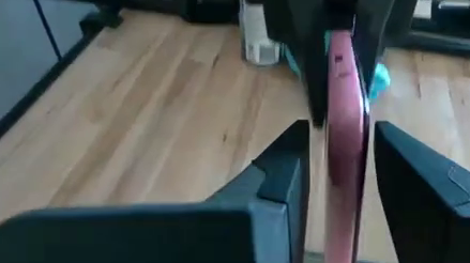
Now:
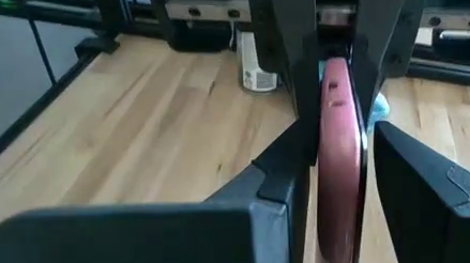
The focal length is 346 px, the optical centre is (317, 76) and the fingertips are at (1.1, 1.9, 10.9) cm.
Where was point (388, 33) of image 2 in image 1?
[388, 6]
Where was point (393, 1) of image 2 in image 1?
out of view
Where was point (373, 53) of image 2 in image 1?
[374, 26]
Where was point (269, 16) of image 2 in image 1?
out of view
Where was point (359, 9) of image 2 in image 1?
out of view
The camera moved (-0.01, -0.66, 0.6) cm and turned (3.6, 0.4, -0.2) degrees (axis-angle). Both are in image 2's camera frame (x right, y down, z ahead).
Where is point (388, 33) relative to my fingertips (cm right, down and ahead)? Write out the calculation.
In image 1: (388, 6)
Lens distortion: small
Without the rotation = (388, 6) rotated by (-3.6, -0.4, 0.2) degrees = (385, 29)
Shift in y = 29 − 33 = -4 px, too small to triangulate
Depth ≈ 14.5 cm
Right of the camera = (x − centre x) × depth ÷ focal length = (388 − 317) × 14.5 ÷ 346 = 3.0 cm
Down from the camera = (y − centre y) × depth ÷ focal length = (33 − 76) × 14.5 ÷ 346 = -1.8 cm
From the fingertips = (right, down, depth) − fingertips = (3.0, -1.8, 14.5) − (1.1, 1.9, 10.9) = (1.9, -3.7, 3.6) cm
Would the fingertips close on that exact spot? no
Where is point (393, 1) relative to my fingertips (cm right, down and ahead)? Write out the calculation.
In image 1: out of view, so can't triangulate
Depth ≈ 14.9 cm
Right of the camera = (x − centre x) × depth ÷ focal length = (393 − 317) × 14.9 ÷ 346 = 3.3 cm
Down from the camera = (y − centre y) × depth ÷ focal length = (1 − 76) × 14.9 ÷ 346 = -3.2 cm
From the fingertips = (right, down, depth) − fingertips = (3.3, -3.2, 14.9) − (1.1, 1.9, 10.9) = (2.2, -5.1, 4.0) cm
Would the fingertips close on that exact spot? no
